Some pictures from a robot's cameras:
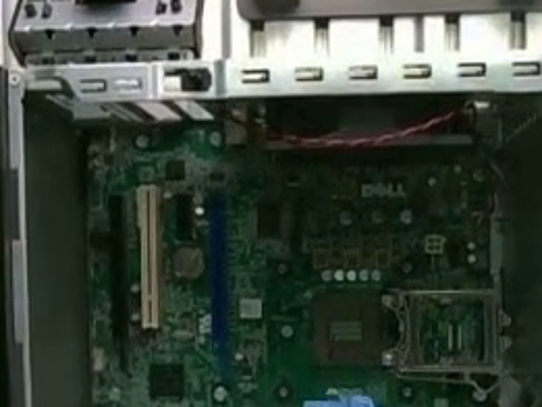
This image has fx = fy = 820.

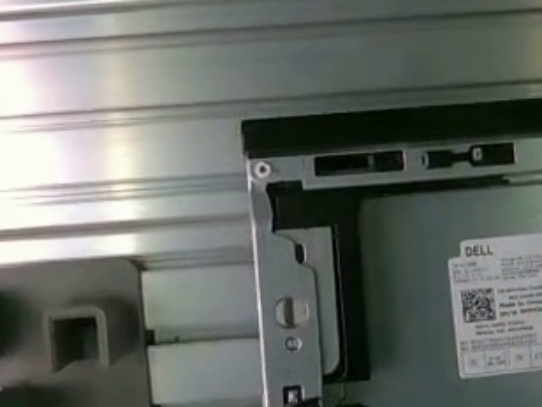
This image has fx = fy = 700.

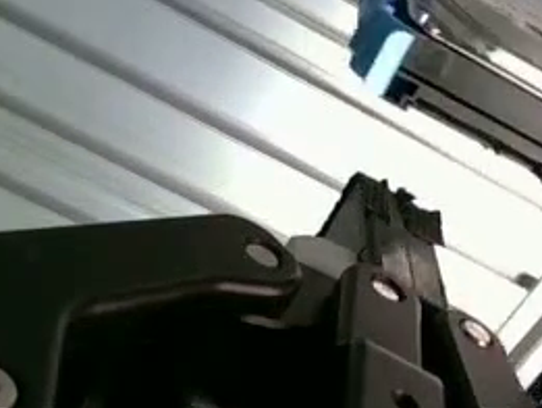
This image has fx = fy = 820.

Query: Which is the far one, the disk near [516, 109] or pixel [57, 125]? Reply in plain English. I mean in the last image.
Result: When the disk near [516, 109] and pixel [57, 125] are compared by camera distance, the farther is pixel [57, 125].
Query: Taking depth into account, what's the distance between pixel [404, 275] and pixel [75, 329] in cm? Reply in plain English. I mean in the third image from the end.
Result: The vector from pixel [404, 275] to pixel [75, 329] has a length of 19.4 centimetres.
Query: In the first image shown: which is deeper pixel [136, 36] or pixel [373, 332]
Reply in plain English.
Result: In terms of distance to the camera, between pixel [136, 36] and pixel [373, 332] the larger belongs to pixel [373, 332].
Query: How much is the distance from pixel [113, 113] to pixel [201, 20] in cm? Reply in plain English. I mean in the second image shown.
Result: Straight-line distance, pixel [113, 113] to pixel [201, 20]: 6.9 centimetres.
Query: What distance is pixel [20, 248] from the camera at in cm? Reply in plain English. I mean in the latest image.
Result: The scene depth at pixel [20, 248] is 9.2 centimetres.
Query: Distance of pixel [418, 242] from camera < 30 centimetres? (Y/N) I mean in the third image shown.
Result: Y
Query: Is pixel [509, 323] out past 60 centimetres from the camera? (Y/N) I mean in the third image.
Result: N
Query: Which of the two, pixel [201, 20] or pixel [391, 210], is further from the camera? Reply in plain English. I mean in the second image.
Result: Comparing how far pixel [201, 20] and pixel [391, 210] are from the camera, the farther is pixel [201, 20].
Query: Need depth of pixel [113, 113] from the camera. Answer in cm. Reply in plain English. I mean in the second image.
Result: From the lens, pixel [113, 113] is about 37.3 centimetres away.
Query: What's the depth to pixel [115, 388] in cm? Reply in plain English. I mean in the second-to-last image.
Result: From where the picture was taken, pixel [115, 388] is about 36.6 centimetres away.
